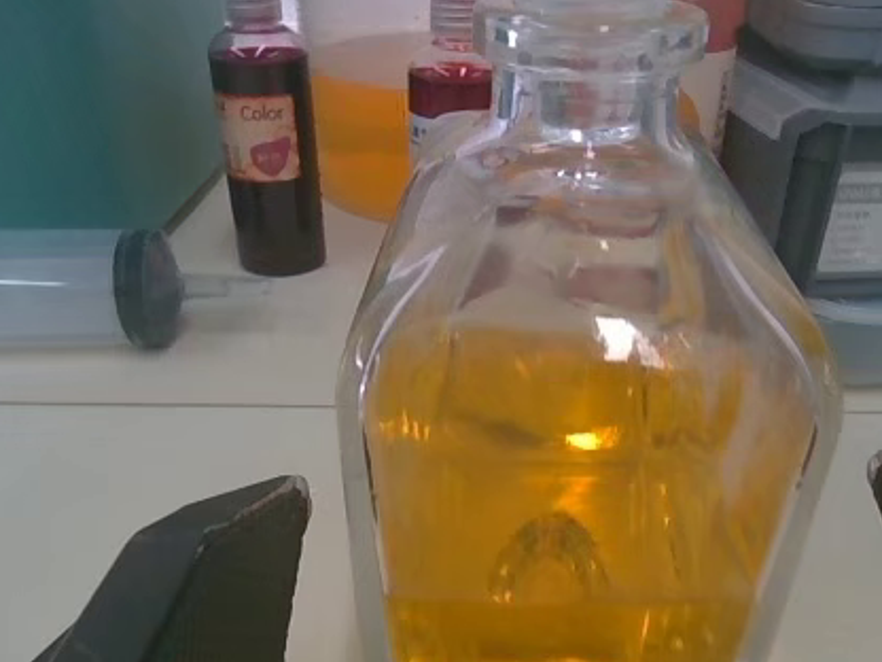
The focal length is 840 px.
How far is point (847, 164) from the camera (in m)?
0.264
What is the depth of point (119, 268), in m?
0.275
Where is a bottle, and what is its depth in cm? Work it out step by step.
Pixel: (257, 56)
Endpoints: (217, 95), (308, 86)
Size in pixels = √((308 − 217)² + (95 − 86)²) = 91 px
Physical size ≈ 3.5 cm
Depth = focal length × physical size ÷ size in pixels = 840 × 3.5 ÷ 91 = 32.3 cm
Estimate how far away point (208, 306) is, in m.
0.331
